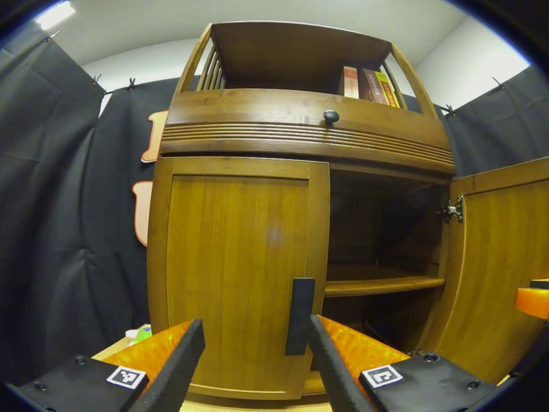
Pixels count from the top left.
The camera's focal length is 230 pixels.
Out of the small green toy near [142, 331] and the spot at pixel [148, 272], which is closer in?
The spot at pixel [148, 272].
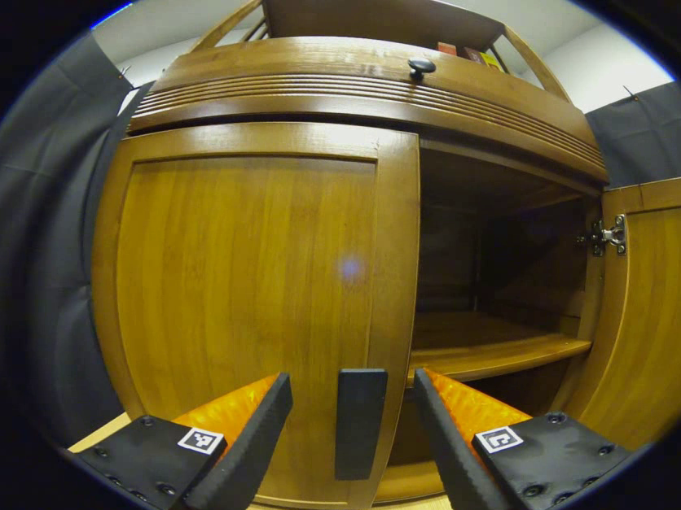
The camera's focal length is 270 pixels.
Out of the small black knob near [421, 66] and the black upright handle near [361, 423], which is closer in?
The black upright handle.
